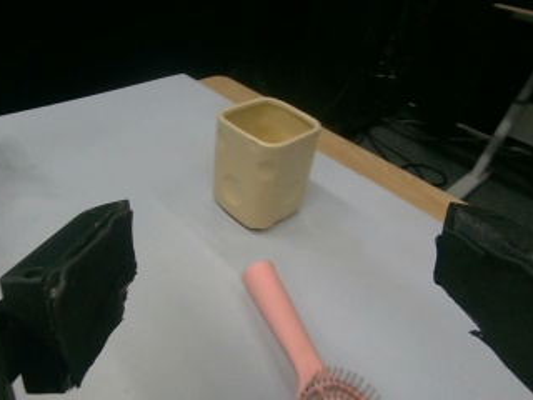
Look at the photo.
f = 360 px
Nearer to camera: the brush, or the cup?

the brush

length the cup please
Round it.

approximately 5 in

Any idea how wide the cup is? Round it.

approximately 4 in

